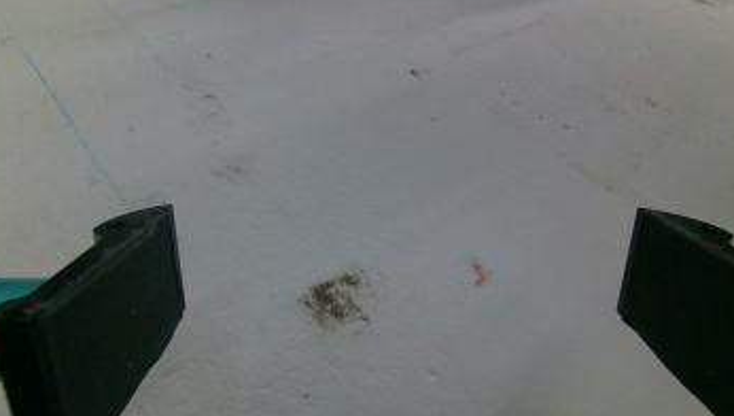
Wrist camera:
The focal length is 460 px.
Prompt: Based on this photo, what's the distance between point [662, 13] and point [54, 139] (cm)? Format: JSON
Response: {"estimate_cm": 46.3}

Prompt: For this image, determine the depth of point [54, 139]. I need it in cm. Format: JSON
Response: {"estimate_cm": 18.7}

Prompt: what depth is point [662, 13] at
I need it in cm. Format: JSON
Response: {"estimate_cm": 39.9}

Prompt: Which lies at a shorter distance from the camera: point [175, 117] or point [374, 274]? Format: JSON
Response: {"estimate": "point [374, 274]"}

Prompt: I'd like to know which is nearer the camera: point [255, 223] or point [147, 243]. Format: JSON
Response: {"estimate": "point [147, 243]"}

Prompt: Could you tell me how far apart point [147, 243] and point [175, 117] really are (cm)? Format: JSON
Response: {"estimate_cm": 14.9}

